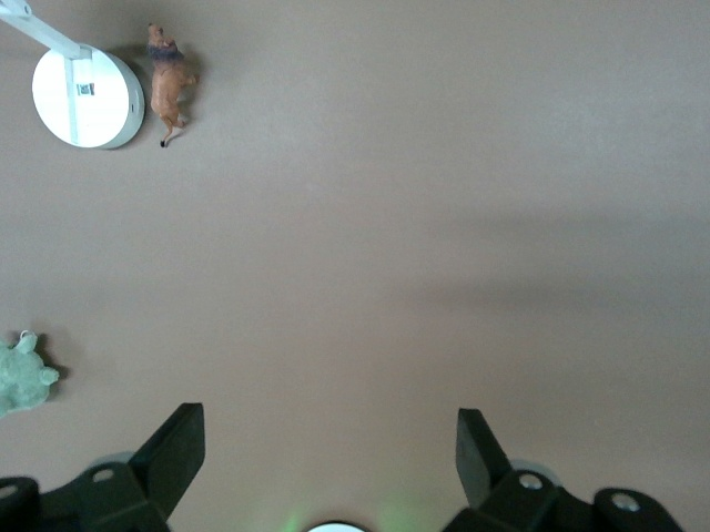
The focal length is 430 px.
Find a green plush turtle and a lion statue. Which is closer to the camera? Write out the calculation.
Green plush turtle: pixel (22, 374), depth ≈ 59.6 cm
Lion statue: pixel (170, 83), depth ≈ 48.5 cm
Depths: 48.5 < 59.6
Closer: lion statue
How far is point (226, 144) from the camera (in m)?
0.546
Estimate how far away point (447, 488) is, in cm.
64.8
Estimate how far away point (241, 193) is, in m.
0.560
